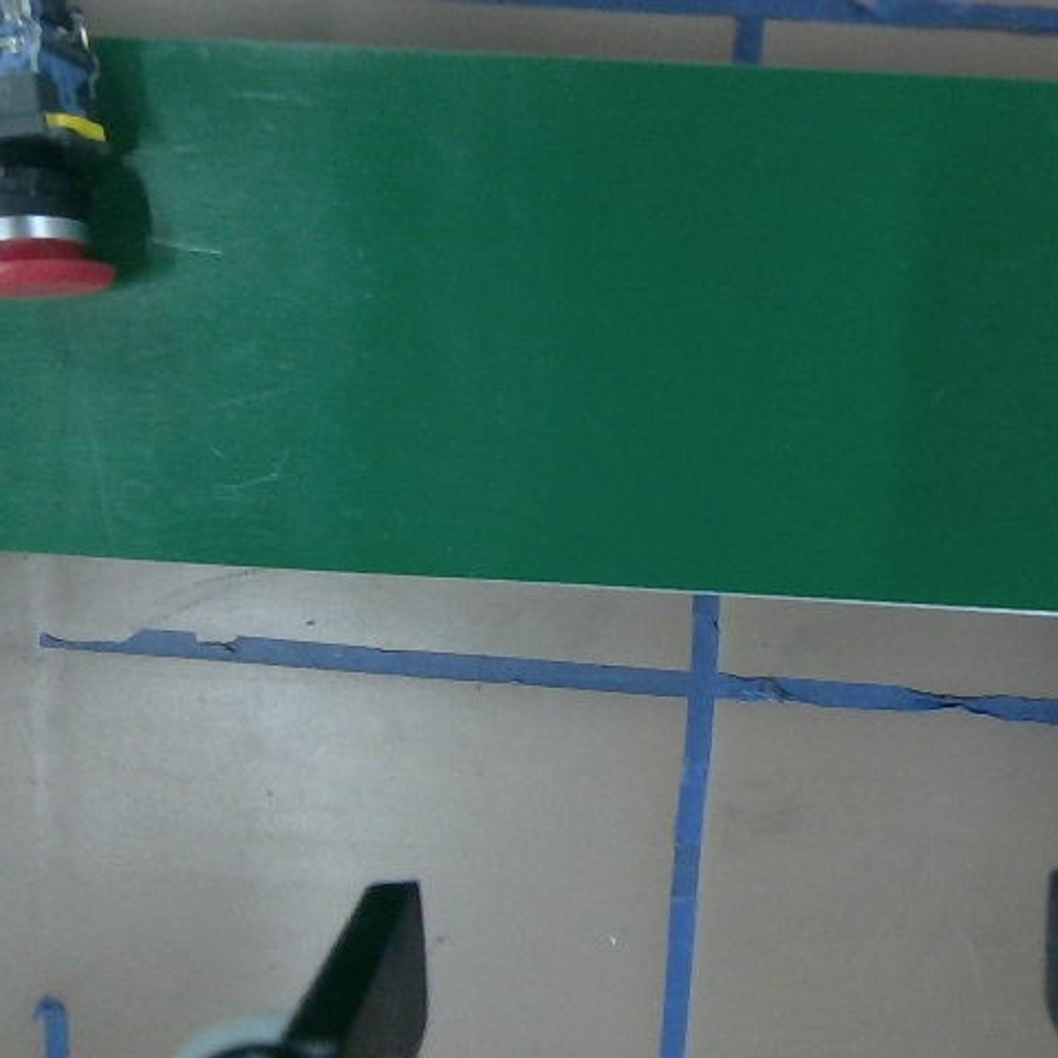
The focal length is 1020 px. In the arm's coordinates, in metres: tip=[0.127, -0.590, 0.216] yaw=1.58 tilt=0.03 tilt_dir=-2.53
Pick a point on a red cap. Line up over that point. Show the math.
Red cap: pixel (23, 265)
Spot straight below the gripper: (701, 643)
Gap right in the image ≈ -0.188 m
Gap up in the image ≈ 0.126 m
Image right, in the arm's axes = (cos(yaw), sin(yaw)) = (cos(1.58), sin(1.58)) = (-0.009, 1.000)
Image up, in the arm's axes = (-sin(yaw), cos(yaw)) = (-1.000, -0.009)
Move = gap right × image right + gap up × image up = -0.188 × (-0.009, 1.000) + 0.126 × (-1.000, -0.009) = (-0.124, -0.189) m
Goal = tip + move = (0.127, -0.590) + (-0.124, -0.189) = (0.003, -0.779) m
Length of the move = √((-0.124)² + (-0.189)²) = 0.226 m
Already lined up (within 0.02 m)? 0.226 ≥ 0.02, so no
